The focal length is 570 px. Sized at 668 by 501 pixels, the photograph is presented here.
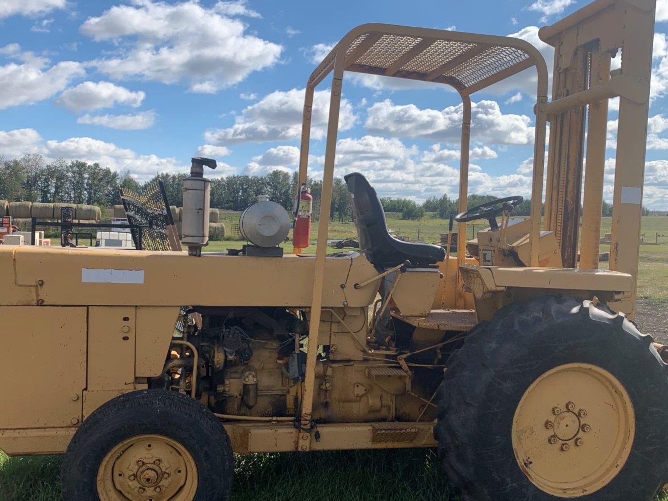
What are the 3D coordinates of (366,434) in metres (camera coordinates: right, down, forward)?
(0.23, 1.26, 3.87)

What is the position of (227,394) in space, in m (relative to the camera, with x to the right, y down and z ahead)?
(-0.74, 1.01, 3.98)

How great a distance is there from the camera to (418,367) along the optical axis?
14.2ft

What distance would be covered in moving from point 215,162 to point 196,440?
180cm

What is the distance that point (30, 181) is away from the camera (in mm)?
55553

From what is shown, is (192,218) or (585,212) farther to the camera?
(585,212)

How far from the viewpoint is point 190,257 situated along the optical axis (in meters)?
3.74

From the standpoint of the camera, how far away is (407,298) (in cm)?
411

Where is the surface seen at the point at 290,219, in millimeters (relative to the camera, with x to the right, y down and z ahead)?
(-300, -216, 3940)

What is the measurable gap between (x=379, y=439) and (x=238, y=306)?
1.34 meters

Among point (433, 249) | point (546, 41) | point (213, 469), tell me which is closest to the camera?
point (213, 469)

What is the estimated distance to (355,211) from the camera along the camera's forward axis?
4.26 m

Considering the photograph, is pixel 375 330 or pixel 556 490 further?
pixel 375 330

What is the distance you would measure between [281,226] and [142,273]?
0.95m

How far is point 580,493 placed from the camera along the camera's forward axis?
3.63 m

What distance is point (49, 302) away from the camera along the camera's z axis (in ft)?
11.8

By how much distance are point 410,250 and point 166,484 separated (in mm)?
2228

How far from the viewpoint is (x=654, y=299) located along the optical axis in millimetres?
13762

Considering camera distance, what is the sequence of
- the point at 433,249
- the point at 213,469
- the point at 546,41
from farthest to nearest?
the point at 546,41
the point at 433,249
the point at 213,469

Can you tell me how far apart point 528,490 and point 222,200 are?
900 centimetres

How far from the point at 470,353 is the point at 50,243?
18.3 metres

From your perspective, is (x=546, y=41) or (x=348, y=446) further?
(x=546, y=41)

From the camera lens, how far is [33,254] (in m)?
3.58
